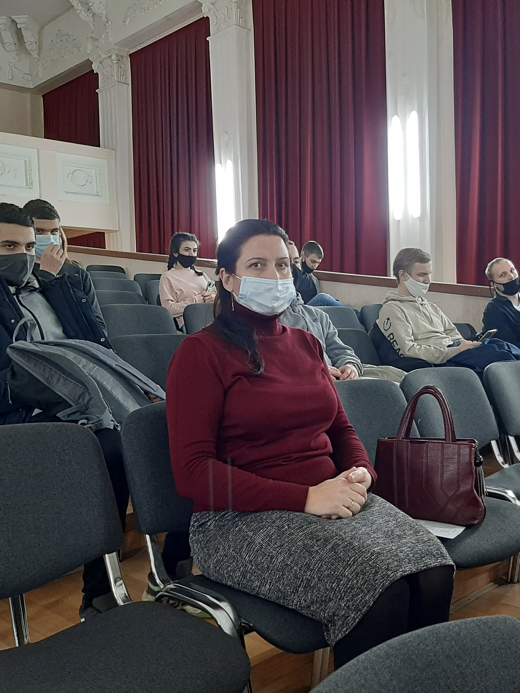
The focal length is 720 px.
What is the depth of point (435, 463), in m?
1.96
